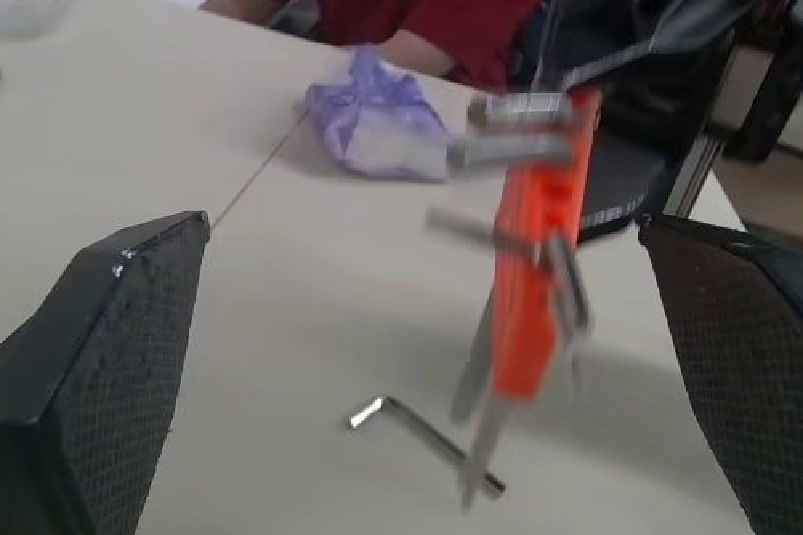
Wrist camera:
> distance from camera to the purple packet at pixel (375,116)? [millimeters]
447 millimeters.
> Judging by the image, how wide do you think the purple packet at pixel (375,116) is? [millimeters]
111 millimeters.
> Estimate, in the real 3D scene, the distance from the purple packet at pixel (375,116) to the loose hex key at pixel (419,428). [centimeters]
23.0 centimeters.
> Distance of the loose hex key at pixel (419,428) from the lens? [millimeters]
279 millimeters.
